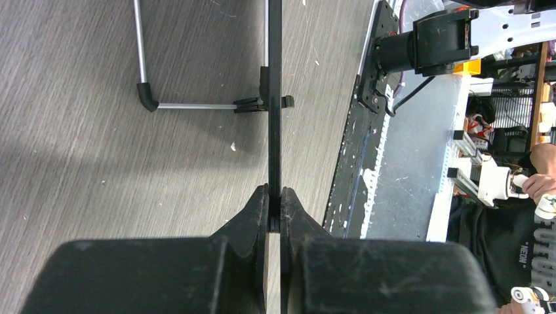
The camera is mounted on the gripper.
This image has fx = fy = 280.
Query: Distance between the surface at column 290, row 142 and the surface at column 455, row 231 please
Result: about 102.5 centimetres
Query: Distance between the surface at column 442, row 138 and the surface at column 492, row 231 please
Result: about 66.9 centimetres
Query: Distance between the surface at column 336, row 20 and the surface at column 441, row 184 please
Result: about 57.4 centimetres
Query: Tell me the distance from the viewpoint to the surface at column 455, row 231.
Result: about 108.9 centimetres
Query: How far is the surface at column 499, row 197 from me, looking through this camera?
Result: about 95.1 centimetres
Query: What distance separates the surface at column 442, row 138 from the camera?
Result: about 76.6 centimetres
